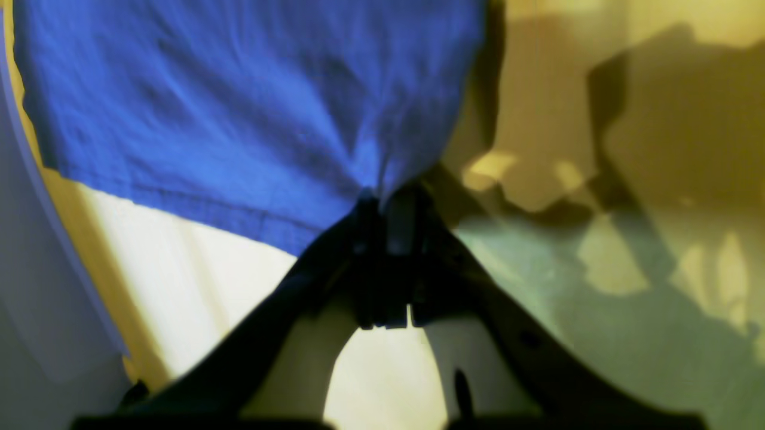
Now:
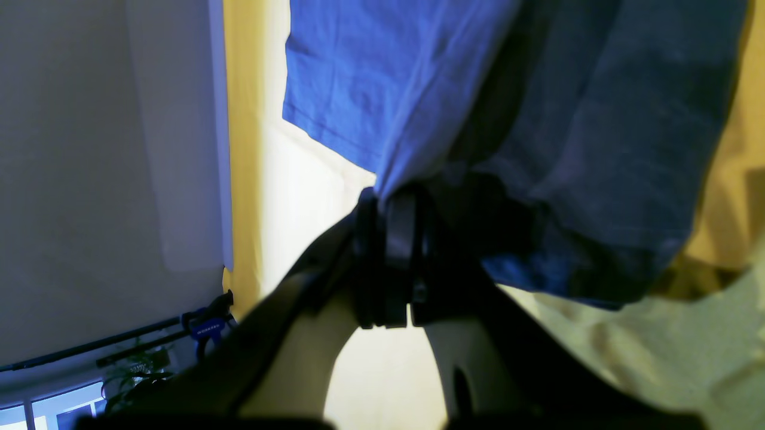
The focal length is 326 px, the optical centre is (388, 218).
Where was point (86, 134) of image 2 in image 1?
out of view
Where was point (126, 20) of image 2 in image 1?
out of view
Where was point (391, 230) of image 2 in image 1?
on the gripper
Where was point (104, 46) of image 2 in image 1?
out of view
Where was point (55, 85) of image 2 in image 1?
out of view
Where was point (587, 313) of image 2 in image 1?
hidden
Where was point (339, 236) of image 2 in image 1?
on the gripper
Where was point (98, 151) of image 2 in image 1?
out of view
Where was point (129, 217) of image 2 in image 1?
out of view
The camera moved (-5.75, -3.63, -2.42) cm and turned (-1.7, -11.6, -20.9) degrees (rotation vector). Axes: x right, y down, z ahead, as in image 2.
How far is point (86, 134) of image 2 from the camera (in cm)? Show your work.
Same point in image 1: out of view, so can't triangulate
Depth ≈ 37.5 cm
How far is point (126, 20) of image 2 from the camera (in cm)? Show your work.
Same point in image 1: out of view, so can't triangulate
Depth ≈ 34.3 cm
